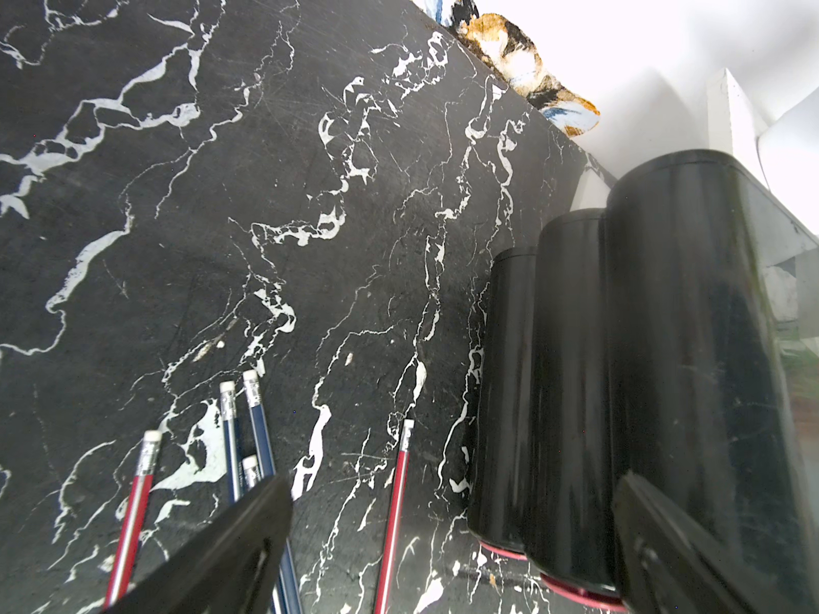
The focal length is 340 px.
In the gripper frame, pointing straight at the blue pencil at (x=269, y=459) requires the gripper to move down.
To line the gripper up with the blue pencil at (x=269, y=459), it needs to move 0.104 meters to the left.
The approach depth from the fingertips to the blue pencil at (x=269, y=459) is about 0.072 meters.
